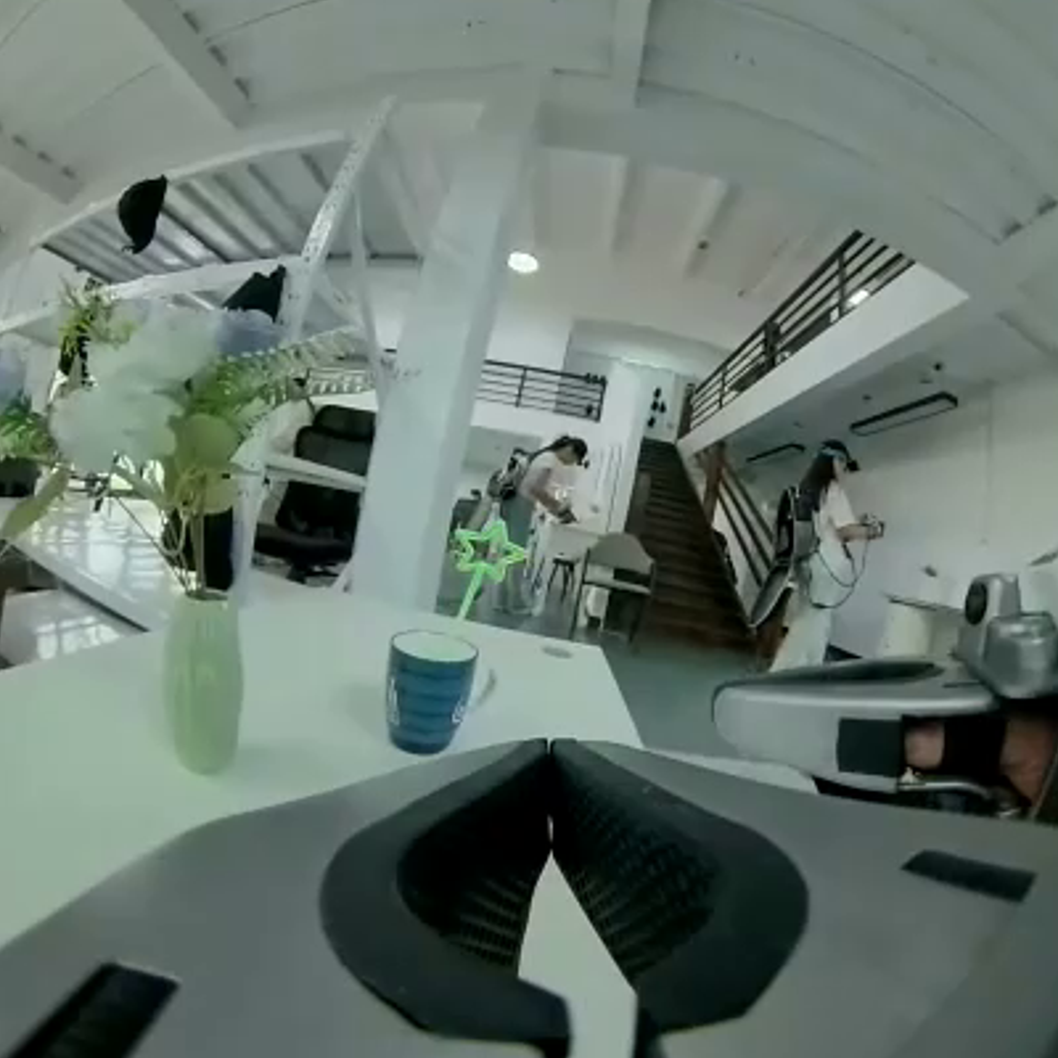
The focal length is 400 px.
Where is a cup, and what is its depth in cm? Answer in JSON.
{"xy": [429, 667], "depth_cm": 33.9}
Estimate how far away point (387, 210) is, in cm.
111.2
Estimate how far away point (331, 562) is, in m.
1.938
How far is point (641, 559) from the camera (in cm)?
318.7
